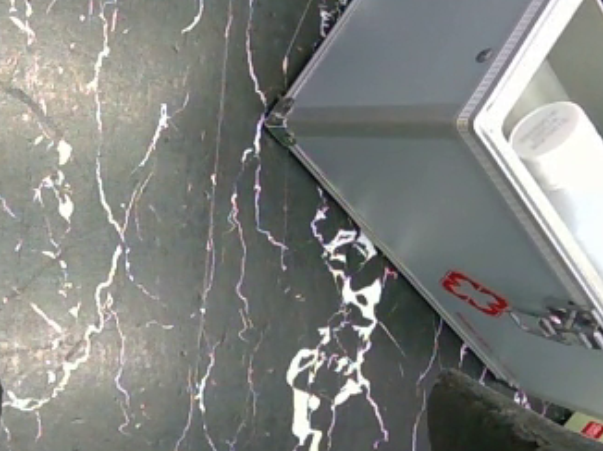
Along the viewing direction, how far away is pixel (195, 10) (cm)? Leave out the unit. 30.6
Tell me how far into the scene pixel (589, 165) sits, measured from the camera. [cm] Leave out the unit. 29.5
What's the depth to pixel (39, 268) (cm)? Leave out the unit. 27.6
I'm wondering how far pixel (409, 19) is from pixel (461, 346). [cm] Leave out the unit. 21.3
